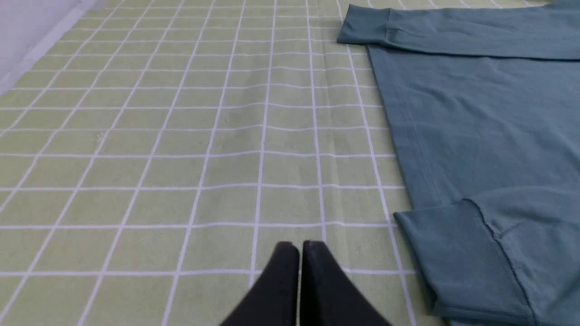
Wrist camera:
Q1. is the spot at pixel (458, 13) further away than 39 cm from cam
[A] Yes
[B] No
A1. A

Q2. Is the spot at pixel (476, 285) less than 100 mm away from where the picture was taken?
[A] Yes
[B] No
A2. B

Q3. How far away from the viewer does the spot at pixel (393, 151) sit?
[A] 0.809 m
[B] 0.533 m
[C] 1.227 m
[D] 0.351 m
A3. D

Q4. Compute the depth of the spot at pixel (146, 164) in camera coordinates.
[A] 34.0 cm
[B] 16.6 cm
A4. A

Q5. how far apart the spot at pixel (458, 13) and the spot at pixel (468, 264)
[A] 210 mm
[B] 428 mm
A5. B

